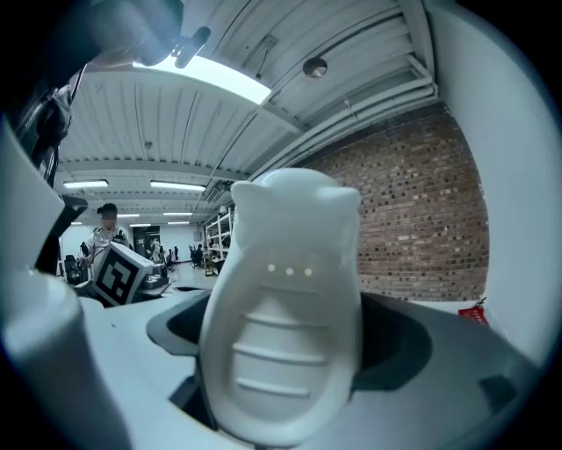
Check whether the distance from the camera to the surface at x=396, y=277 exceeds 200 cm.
no
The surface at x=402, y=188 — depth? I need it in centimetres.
About 109.1 cm.
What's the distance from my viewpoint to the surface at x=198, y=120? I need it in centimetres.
Looks like 126.3 cm.
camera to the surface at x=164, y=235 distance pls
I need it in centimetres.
Estimated at 431.6 cm.
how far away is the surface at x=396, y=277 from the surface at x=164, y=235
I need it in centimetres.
Just about 685.1 cm.
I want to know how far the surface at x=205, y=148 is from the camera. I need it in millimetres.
Approximately 1816 mm.
